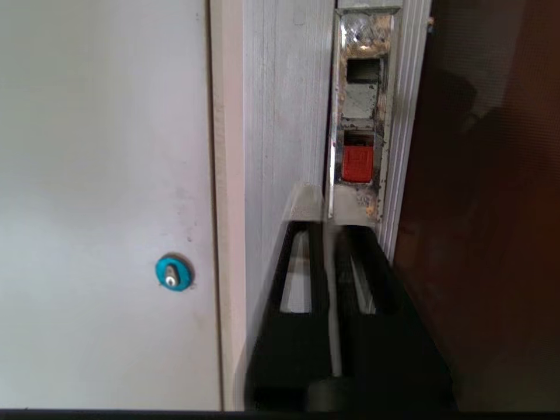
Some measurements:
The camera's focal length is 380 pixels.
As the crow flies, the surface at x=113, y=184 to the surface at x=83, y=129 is 7 cm.
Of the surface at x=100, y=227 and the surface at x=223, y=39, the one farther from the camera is the surface at x=100, y=227.
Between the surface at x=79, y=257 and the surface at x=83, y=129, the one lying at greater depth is the surface at x=79, y=257.
